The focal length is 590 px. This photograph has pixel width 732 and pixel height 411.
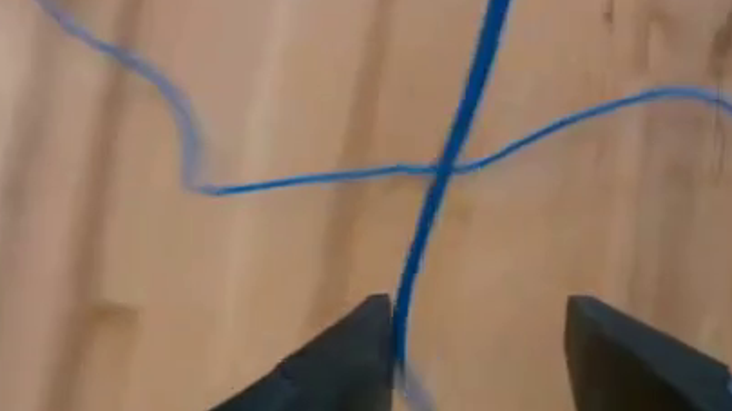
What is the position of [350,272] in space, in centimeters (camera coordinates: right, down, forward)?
(-0.6, 2.6, 23.1)

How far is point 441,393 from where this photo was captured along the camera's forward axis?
8.30 inches

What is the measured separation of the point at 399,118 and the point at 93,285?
0.156 meters

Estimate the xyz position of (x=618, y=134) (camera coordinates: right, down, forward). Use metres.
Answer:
(0.092, -0.026, 0.208)

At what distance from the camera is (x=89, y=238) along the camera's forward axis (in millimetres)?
274

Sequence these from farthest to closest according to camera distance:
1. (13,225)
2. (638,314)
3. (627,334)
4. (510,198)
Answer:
(13,225) > (510,198) > (638,314) > (627,334)

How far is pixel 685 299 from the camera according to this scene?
19.0cm

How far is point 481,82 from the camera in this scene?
0.225 metres

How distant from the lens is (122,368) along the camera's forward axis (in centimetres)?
25.6

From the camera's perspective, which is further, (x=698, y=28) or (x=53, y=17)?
(x=53, y=17)

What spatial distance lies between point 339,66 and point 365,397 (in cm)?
18.1

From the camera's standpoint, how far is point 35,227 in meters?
0.285

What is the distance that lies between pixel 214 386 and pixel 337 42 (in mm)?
148

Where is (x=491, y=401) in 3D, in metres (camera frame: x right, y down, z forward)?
(0.045, 0.070, 0.204)

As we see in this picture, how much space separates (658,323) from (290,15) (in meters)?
0.186

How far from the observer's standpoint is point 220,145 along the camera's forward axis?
259mm

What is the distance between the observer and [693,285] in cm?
19.0

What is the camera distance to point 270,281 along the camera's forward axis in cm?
24.2

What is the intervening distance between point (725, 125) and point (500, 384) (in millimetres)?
121

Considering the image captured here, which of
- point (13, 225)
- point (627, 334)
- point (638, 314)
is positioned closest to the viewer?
point (627, 334)

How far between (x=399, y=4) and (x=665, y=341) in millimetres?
185

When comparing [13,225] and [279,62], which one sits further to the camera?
[13,225]

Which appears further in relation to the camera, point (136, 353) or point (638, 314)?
point (136, 353)
